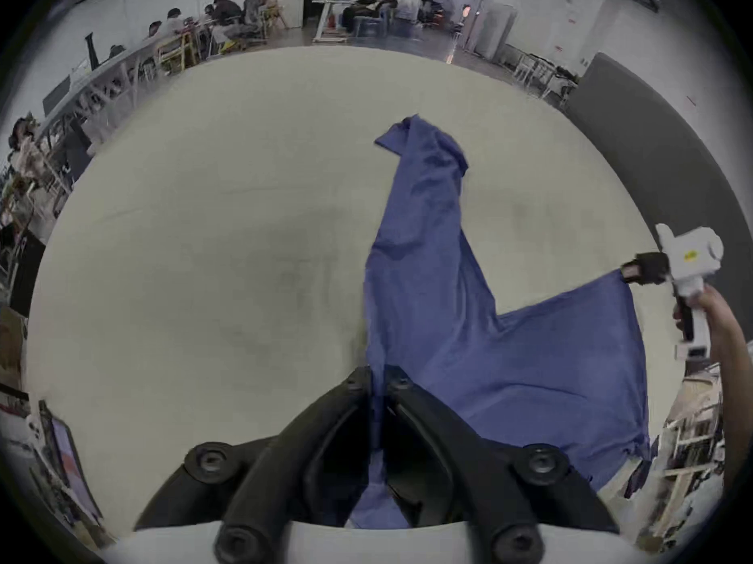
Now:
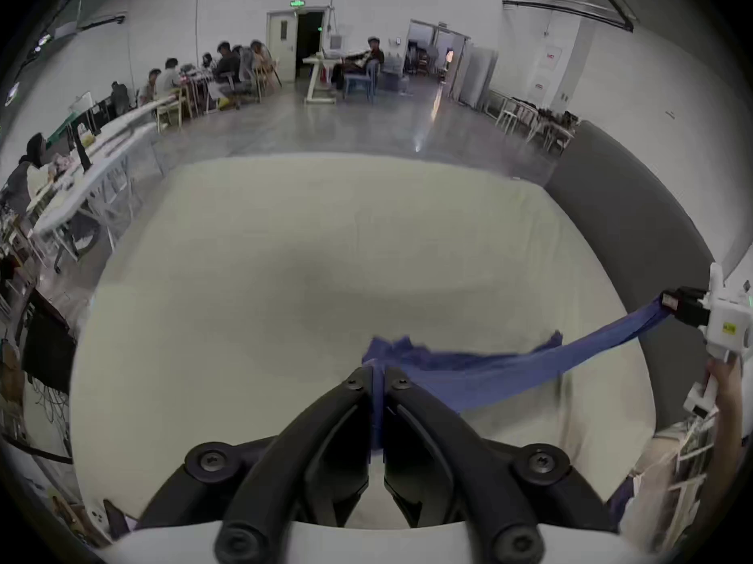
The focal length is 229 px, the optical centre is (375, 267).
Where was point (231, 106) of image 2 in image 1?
[235, 48]
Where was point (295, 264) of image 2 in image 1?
[309, 92]
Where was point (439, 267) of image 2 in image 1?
[465, 113]
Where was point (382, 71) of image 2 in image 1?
[394, 16]
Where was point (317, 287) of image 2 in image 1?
[332, 103]
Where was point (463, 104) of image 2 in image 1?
[478, 55]
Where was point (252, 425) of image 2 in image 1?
[220, 217]
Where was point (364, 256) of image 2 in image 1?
[385, 92]
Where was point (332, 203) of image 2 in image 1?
[350, 66]
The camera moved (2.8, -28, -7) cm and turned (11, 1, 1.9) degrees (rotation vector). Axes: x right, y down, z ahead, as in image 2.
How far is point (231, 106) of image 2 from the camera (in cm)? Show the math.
In image 1: (235, 48)
Lens distortion: too large to triangulate
Estimated depth ≈ 281.6 cm
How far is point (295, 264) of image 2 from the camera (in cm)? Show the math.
In image 1: (309, 92)
Lens distortion: too large to triangulate
Estimated depth ≈ 51.1 cm
